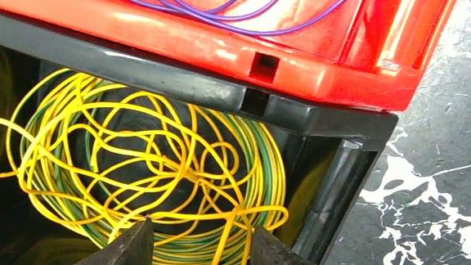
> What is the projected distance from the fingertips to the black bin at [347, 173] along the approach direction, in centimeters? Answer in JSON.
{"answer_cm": 1.0}
